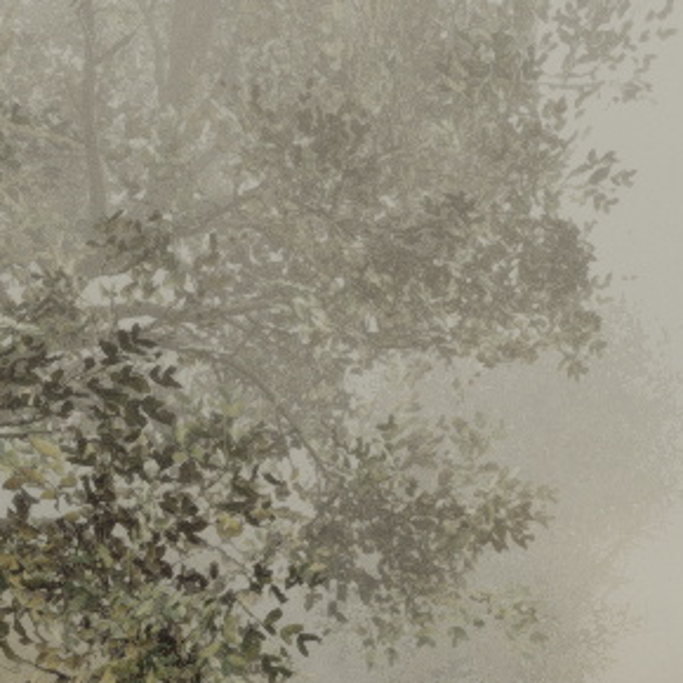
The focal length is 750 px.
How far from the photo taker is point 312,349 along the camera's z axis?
11.2m

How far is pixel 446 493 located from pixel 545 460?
639 inches

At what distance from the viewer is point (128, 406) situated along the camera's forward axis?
6.22 metres

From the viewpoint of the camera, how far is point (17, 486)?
5479 millimetres

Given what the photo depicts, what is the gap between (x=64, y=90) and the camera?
486 inches

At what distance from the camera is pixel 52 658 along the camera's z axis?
565 cm

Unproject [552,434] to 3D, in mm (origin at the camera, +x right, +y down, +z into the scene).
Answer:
(7112, 3343, 25447)

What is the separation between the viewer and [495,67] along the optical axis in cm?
833

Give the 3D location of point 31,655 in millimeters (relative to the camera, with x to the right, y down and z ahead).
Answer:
(-8136, 8273, 18387)

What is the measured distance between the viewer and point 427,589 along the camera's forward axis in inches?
378

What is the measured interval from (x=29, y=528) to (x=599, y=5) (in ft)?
27.4

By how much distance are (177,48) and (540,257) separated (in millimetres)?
7120

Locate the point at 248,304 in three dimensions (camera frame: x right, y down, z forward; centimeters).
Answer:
(-131, -40, 1083)

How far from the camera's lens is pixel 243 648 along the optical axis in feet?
19.7

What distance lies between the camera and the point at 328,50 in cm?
871

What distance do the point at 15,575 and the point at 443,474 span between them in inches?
237

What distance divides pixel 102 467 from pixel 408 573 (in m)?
4.44
